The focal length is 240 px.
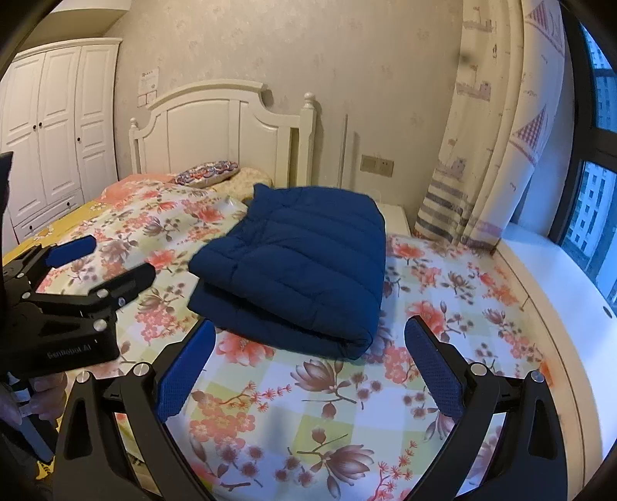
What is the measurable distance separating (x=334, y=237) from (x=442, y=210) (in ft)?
2.513

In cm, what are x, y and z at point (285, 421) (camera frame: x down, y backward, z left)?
(18.0, -21.0, 2.7)

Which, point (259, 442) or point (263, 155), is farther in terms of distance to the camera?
point (263, 155)

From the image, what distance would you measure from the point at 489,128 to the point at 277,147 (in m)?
1.055

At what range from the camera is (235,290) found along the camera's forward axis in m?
0.279

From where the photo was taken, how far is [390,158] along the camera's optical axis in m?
1.142

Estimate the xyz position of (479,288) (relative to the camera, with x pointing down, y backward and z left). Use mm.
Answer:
(74, -421, -365)

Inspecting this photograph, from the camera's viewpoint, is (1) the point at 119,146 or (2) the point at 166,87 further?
(1) the point at 119,146

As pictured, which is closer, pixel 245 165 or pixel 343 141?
pixel 343 141

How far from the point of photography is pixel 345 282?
0.283 m

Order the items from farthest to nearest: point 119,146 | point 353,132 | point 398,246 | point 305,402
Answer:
point 119,146 → point 353,132 → point 398,246 → point 305,402

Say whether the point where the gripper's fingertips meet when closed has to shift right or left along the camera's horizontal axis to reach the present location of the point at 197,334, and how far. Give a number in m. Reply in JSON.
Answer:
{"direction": "left", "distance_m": 0.052}

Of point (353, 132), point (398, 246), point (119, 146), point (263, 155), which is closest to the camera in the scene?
point (398, 246)

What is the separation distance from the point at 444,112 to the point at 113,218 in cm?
145.0

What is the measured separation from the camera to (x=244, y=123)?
1192 millimetres

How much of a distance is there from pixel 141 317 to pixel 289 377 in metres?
0.256

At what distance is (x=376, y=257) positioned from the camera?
0.346 meters

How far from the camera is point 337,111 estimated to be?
108.6cm

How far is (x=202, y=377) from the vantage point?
244 millimetres

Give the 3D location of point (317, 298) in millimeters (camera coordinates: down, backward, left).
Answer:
(50, -268, -7)

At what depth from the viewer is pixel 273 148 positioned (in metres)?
1.234

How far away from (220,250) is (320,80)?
1174 millimetres

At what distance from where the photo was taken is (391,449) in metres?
0.180

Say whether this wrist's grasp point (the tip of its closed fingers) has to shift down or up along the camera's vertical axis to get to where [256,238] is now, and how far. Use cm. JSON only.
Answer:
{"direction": "up", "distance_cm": 6.0}

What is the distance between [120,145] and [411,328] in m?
2.566

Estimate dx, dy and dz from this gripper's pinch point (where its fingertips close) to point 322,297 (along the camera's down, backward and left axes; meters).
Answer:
(0.012, -0.139, -0.012)

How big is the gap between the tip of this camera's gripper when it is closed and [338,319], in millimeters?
139
